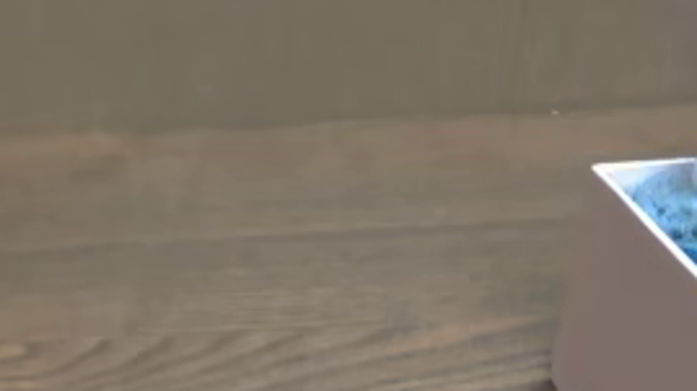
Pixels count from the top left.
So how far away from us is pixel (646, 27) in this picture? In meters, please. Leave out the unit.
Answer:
0.638
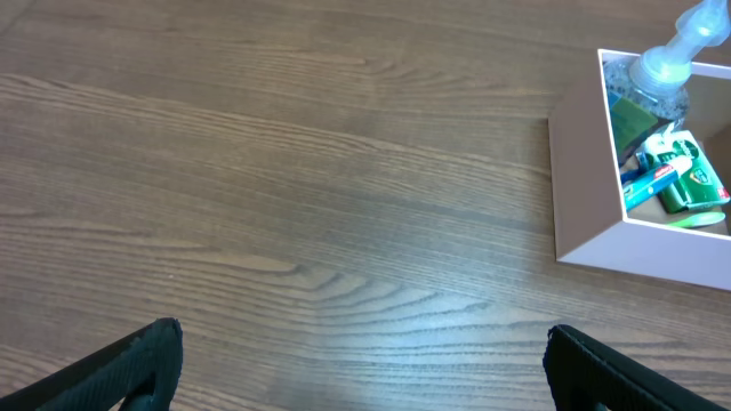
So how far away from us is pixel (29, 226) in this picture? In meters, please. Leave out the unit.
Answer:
0.364
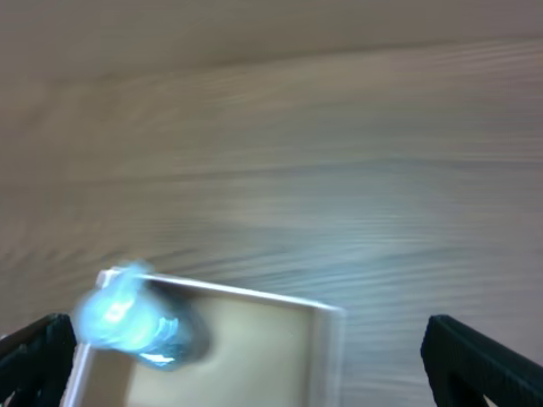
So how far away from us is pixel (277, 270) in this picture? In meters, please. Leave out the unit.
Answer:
0.386
